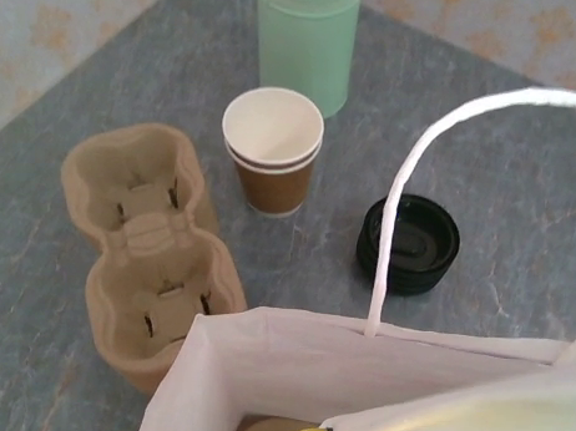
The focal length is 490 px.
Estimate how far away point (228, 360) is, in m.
0.238
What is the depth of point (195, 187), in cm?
39.0
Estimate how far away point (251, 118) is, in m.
0.432
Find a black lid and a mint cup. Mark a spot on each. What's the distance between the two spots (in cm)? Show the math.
Black lid: pixel (427, 232), depth ~ 47.0 cm
Mint cup: pixel (307, 30), depth ~ 46.4 cm
Offset across the image ~ 22.3 cm
Depth offset = 47.0 - 46.4 = 0.6 cm
Total distance = sqrt(offset across the image**2 + depth offset**2) = sqrt(22.3**2 + 0.6**2) = 22.3 cm
